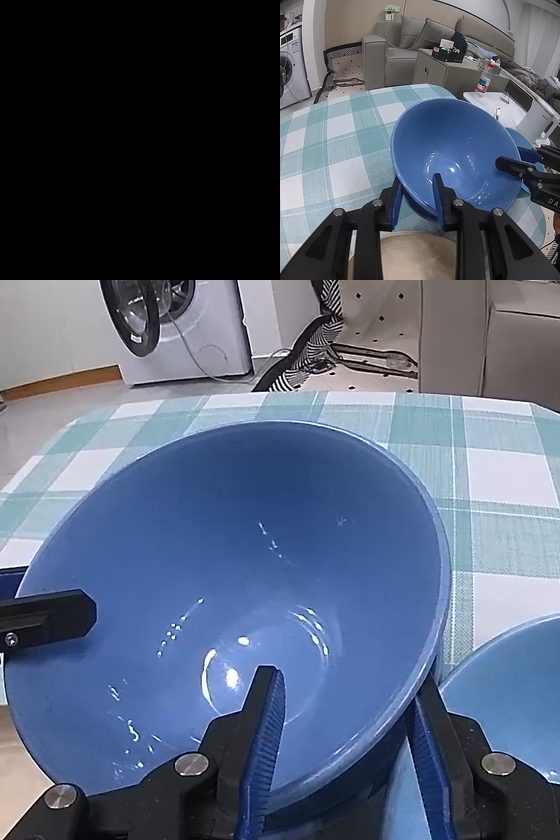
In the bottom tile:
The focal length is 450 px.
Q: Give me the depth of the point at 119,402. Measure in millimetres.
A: 1758 millimetres.
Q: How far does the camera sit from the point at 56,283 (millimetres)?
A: 1573 millimetres.
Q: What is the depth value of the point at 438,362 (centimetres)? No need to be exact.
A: 112 centimetres.
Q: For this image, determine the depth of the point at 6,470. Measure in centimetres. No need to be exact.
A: 161 centimetres.
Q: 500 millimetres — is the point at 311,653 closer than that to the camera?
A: Yes.
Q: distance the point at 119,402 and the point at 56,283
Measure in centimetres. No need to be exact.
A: 72 centimetres.
